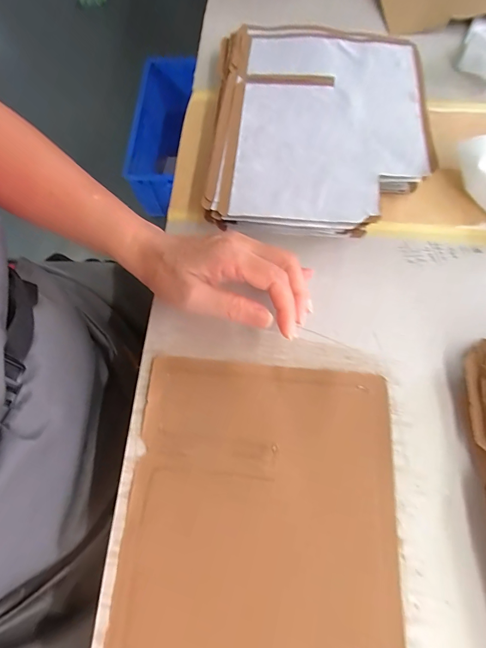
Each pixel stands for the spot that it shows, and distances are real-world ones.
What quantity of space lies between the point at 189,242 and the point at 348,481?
217 millimetres

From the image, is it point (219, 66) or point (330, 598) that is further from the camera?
point (219, 66)

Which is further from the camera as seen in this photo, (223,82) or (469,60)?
(469,60)

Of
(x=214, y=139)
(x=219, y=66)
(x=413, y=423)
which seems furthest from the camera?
(x=219, y=66)

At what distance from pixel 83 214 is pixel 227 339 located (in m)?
0.155

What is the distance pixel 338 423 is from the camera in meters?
0.285

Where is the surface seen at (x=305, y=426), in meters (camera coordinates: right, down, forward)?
(0.049, 0.080, 0.285)

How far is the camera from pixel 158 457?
28.0cm

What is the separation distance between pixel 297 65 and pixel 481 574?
1.640ft

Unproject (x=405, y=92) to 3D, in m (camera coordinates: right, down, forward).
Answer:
(0.158, -0.225, 0.354)

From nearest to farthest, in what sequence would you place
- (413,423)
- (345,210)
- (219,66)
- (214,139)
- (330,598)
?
1. (330,598)
2. (413,423)
3. (345,210)
4. (214,139)
5. (219,66)

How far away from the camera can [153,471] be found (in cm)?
27.6

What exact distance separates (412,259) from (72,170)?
30.9cm

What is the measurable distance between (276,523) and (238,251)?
19.8 cm

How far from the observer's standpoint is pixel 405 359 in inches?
11.98

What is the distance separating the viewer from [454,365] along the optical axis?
11.77 inches

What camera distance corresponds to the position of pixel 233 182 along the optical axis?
0.332 meters

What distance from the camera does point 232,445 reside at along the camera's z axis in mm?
284

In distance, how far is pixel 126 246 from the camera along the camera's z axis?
28.6 centimetres

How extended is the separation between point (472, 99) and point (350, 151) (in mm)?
187

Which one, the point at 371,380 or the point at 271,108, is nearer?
the point at 371,380

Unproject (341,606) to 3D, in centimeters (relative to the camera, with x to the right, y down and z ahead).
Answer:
(6.6, 19.0, 24.6)

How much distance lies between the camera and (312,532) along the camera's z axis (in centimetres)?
26.1
